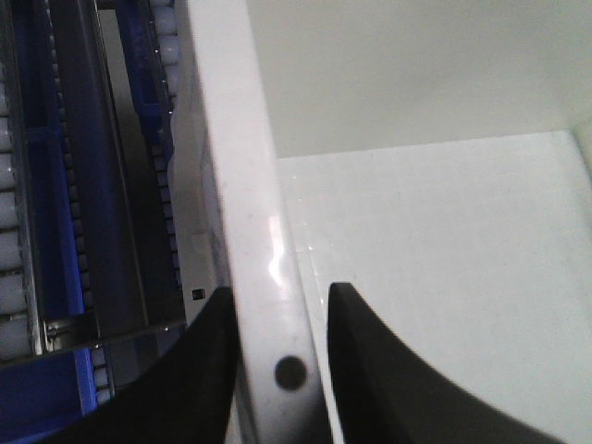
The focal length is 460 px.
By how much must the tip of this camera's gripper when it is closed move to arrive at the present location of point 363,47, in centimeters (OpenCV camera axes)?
(4.2, -11.2, 12.3)

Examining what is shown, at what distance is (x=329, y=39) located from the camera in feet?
0.761

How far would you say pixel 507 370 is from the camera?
34.3cm

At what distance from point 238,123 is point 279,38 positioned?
5.02 inches

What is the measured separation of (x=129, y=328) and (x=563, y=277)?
1.155 ft

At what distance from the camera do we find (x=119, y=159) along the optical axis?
16.05 inches

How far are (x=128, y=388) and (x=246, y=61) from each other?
0.081m

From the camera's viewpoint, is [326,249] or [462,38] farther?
[326,249]

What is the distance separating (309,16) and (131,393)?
18.3cm

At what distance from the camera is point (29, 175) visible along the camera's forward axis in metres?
0.400

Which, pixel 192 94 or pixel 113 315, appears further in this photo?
pixel 113 315

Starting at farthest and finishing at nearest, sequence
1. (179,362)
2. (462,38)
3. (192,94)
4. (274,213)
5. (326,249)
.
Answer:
(326,249) > (462,38) > (192,94) > (274,213) > (179,362)

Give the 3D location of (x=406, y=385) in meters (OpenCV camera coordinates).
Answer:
(0.019, 0.029, 0.074)

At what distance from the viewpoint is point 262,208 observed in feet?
0.350

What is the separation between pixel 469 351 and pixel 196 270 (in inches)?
8.43

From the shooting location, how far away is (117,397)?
0.228 ft

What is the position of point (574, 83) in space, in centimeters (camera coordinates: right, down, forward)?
(21.1, -8.6, 33.6)

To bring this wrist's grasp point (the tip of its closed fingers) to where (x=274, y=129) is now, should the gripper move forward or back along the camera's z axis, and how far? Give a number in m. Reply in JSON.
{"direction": "forward", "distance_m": 0.188}

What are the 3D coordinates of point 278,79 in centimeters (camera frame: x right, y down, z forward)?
(-0.3, -7.0, 26.1)

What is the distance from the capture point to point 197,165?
0.193 m

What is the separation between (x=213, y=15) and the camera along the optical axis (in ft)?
0.392

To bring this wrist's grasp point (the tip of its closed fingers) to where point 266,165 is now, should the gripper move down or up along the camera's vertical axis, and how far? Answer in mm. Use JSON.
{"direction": "up", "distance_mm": 39}

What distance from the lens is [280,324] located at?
0.323 ft

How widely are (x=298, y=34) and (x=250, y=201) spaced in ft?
0.467

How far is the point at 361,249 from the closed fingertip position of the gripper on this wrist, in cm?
23.1

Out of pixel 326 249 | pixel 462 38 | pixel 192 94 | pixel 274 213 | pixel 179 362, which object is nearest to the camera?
pixel 179 362

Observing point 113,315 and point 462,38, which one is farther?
point 113,315
